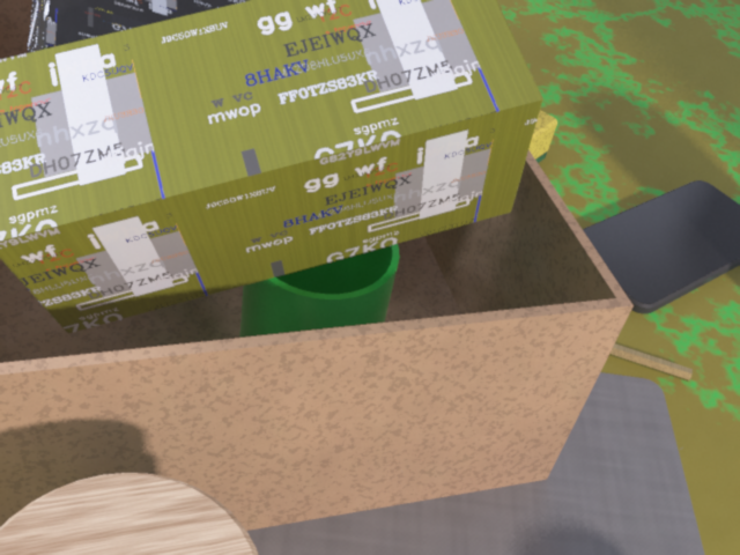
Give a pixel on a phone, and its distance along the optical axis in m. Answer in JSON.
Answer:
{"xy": [670, 244], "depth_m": 0.562}

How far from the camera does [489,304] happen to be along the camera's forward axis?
17.98 inches

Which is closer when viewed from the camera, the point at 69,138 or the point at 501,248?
the point at 69,138

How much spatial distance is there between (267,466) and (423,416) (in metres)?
0.066

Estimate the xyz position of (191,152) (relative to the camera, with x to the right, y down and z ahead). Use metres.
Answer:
(-0.059, -0.041, 0.288)

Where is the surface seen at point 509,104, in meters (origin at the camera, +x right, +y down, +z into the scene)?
(0.047, -0.058, 0.294)

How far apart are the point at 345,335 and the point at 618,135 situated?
430mm

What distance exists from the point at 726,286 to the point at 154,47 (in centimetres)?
39.9

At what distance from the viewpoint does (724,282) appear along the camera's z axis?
55.5 cm

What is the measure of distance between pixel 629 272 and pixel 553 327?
21.8 centimetres

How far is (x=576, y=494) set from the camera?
1.374 ft

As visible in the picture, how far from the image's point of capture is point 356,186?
0.310 meters

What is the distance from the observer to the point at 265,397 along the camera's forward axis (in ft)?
1.044

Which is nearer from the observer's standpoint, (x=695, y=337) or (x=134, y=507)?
(x=134, y=507)

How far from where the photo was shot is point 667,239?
0.565 m

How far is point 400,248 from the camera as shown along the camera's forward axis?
0.528 m

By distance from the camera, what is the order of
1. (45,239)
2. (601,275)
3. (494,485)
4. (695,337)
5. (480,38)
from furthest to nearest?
1. (695,337)
2. (494,485)
3. (601,275)
4. (480,38)
5. (45,239)

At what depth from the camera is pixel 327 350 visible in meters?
0.310
